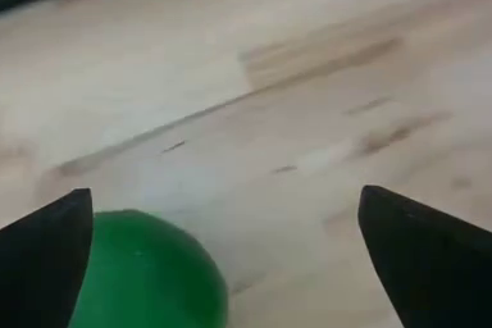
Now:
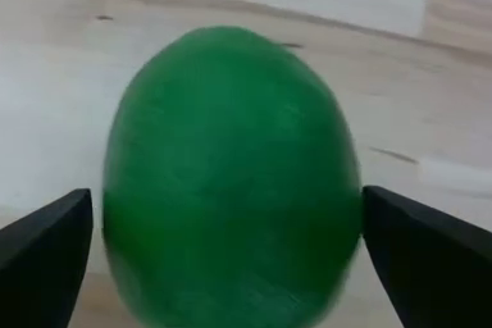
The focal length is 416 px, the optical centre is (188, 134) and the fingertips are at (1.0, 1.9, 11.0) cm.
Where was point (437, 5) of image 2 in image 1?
[251, 64]
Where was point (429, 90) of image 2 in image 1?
[277, 117]
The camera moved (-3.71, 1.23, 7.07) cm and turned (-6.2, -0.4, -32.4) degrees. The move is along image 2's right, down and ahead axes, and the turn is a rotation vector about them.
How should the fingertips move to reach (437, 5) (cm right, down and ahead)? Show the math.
Same point in image 1: (251, 64)
Lens distortion: small
Without the rotation = (251, 64) rotated by (6.2, 0.4, 32.4) degrees = (296, 66)
Disparity in x = 296 - 437 = -141 px
Pixels from centre = 296 - 188 = 108 px
Depth = (focal length * move right - pixels from centre * move ahead) / disparity = (416 * (-3.71) - 108 * 7.07) / (-141) = (-1543.36 - 763.56) / (-141) = -2306.92 / (-141) = 16.4 cm
Right of the camera ≈ 10.0 cm
Down from the camera ≈ -5.1 cm
Offset = (right, down, depth) - fingertips = (10.0, -5.1, 16.4) - (1.0, 1.9, 11.0) = (9.0, -7.0, 5.4) cm
Between the fingers? no
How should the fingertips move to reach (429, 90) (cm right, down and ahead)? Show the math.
Same point in image 1: (277, 117)
Lens distortion: small
Without the rotation = (277, 117) rotated by (6.2, 0.4, 32.4) degrees = (288, 126)
Disparity in x = 288 - 429 = -141 px
Pixels from centre = 288 - 188 = 100 px
Depth = (focal length * move right - pixels from centre * move ahead) / disparity = (416 * (-3.71) - 100 * 7.07) / (-141) = (-1543.36 - 707) / (-141) = -2250.36 / (-141) = 16.0 cm
Right of the camera = (x - centre x) * depth / focal length = (429 - 188) * 16.0 / 416 = 9.3 cm
Down from the camera = (y - centre y) * depth / focal length = (90 - 134) * 16.0 / 416 = -1.7 cm
Offset = (right, down, depth) - fingertips = (9.3, -1.7, 16.0) - (1.0, 1.9, 11.0) = (8.3, -3.6, 5.0) cm
Between the fingers? no
